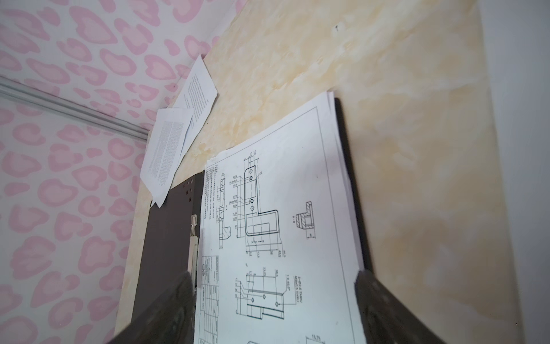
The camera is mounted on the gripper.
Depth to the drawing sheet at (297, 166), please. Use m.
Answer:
Maybe 0.186 m.
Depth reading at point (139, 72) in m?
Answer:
Depth: 0.501 m.
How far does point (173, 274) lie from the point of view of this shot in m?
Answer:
Point (173, 274) sits about 0.309 m away.
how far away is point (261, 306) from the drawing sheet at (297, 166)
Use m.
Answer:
About 0.127 m apart.
